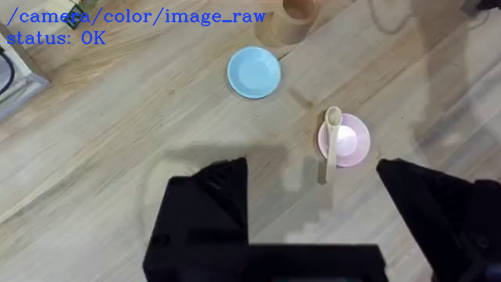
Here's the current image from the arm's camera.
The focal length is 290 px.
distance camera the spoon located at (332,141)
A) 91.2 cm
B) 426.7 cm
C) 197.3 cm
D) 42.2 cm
D
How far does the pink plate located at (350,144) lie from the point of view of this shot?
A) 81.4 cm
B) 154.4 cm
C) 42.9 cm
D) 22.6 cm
C
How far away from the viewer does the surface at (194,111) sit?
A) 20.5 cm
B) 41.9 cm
B
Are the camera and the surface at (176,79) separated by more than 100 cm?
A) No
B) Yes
A
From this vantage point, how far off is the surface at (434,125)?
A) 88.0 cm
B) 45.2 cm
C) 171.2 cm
B
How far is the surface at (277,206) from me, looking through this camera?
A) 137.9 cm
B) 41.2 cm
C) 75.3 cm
B
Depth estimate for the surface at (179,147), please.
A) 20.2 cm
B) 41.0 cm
B
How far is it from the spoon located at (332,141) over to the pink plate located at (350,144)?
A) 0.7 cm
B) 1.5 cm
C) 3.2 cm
C
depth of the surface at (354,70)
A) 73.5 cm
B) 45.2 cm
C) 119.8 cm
B
